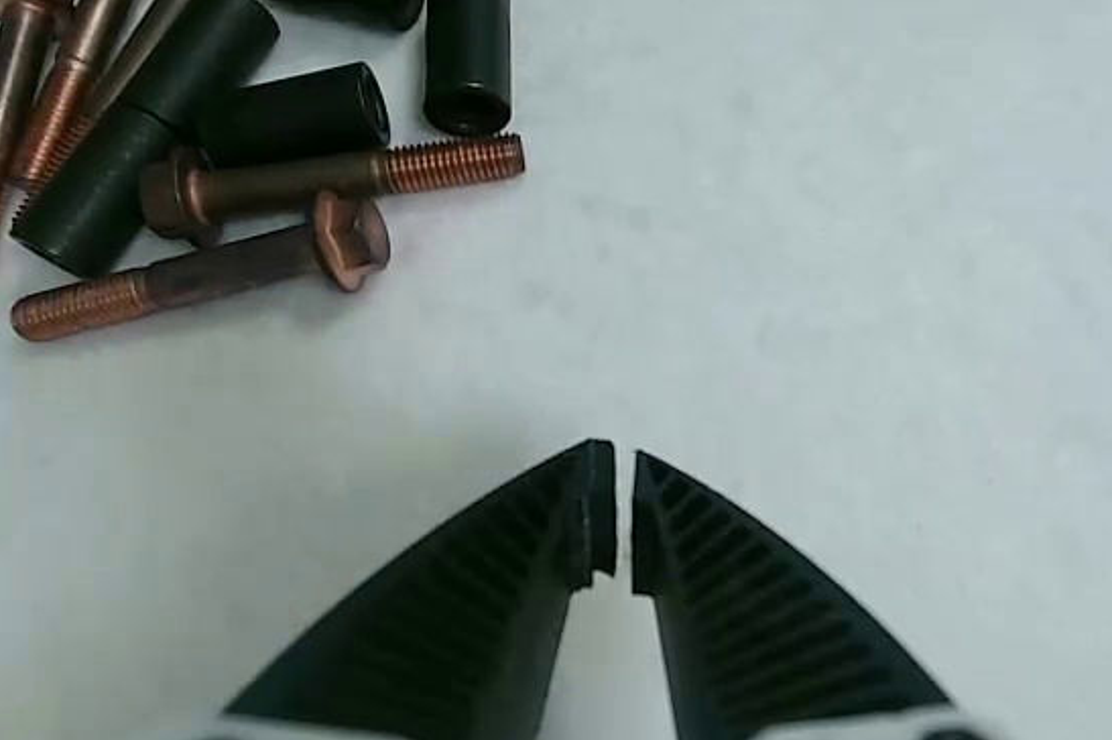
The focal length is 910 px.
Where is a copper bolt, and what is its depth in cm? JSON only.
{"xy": [342, 242], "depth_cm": 17.7}
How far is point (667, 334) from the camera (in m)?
0.180
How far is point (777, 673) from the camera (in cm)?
8.9
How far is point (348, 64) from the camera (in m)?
0.191
